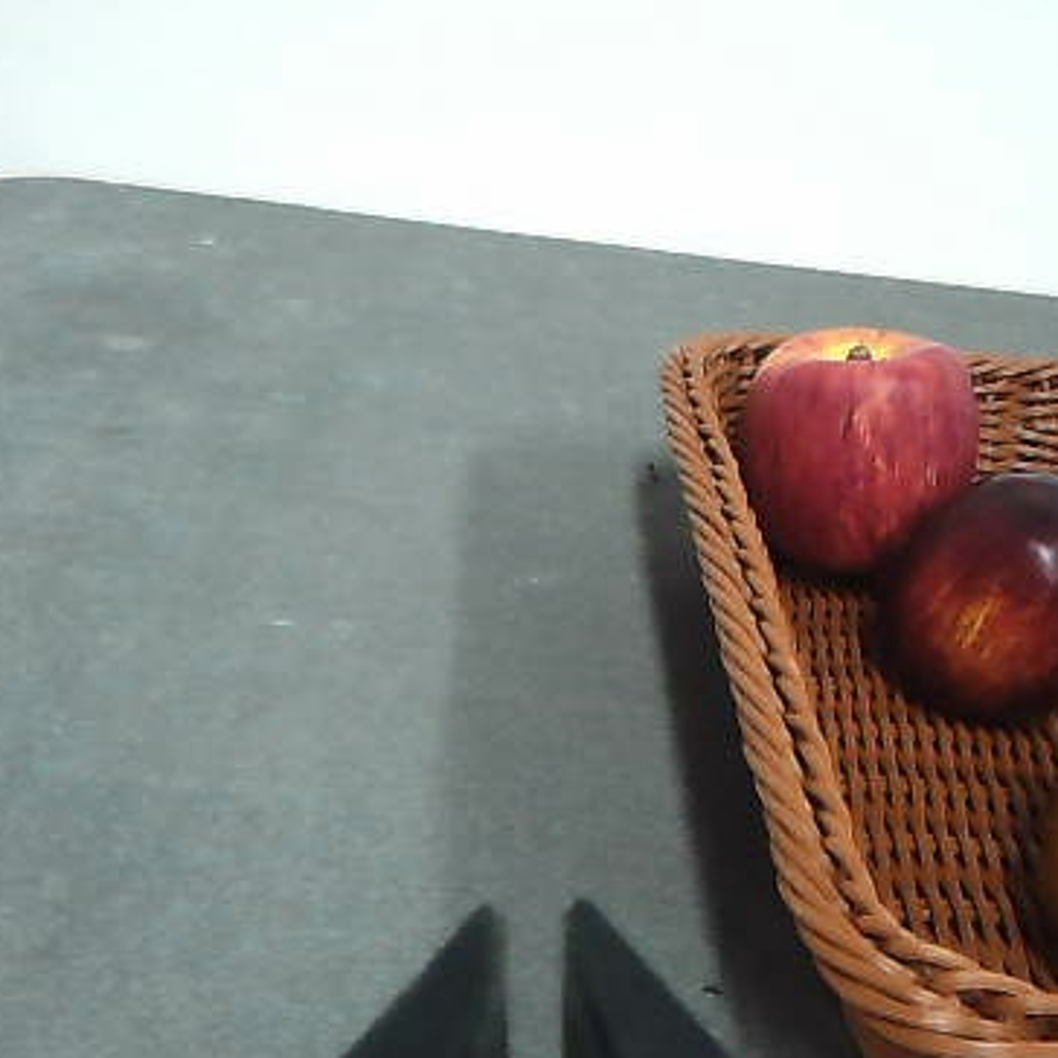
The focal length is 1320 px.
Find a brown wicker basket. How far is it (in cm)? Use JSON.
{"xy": [899, 806], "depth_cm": 31.6}
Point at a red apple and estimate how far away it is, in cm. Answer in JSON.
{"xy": [858, 420], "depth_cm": 36.2}
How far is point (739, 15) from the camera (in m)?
0.638
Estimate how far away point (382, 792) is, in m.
0.311
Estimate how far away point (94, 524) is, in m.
0.396
